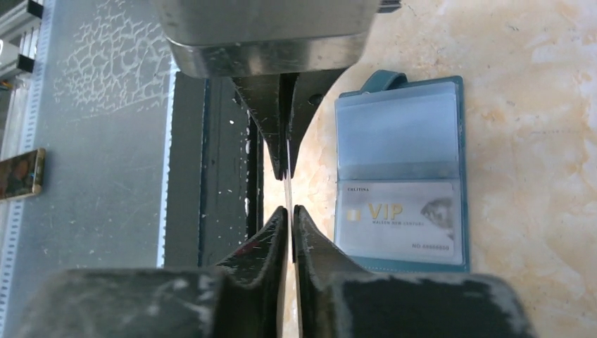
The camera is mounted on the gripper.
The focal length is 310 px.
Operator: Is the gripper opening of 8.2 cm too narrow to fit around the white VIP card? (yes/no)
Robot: No
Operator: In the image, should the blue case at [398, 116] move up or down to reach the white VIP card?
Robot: down
